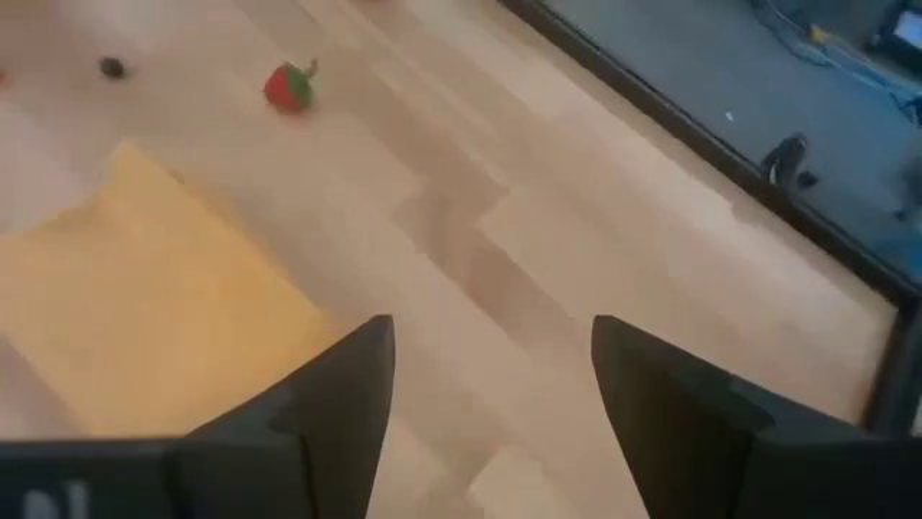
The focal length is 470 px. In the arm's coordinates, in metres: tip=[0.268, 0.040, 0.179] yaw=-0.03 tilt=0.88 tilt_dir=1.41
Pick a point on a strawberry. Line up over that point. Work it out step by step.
Strawberry: at (288, 87)
Spot straight below the gripper: (430, 451)
Error right in the image ~ -0.134 m
Error up in the image ~ 0.281 m
Image right, in the arm's axes = (cos(yaw), sin(yaw)) = (cos(-0.03), sin(-0.03)) = (1.000, -0.030)
Image up, in the arm's axes = (-sin(yaw), cos(yaw)) = (0.030, 1.000)
Move = error right * image right + error up * image up = -0.134 * (1.000, -0.030) + 0.281 * (0.030, 1.000) = (-0.126, 0.285) m
Target = tip + move = (0.268, 0.040) + (-0.126, 0.285) = (0.142, 0.325) m
Length of the move = sqrt((-0.126)**2 + 0.285**2) = 0.312 m
Lined up to begin with (within 0.02 m)? 0.312 >= 0.02, so no
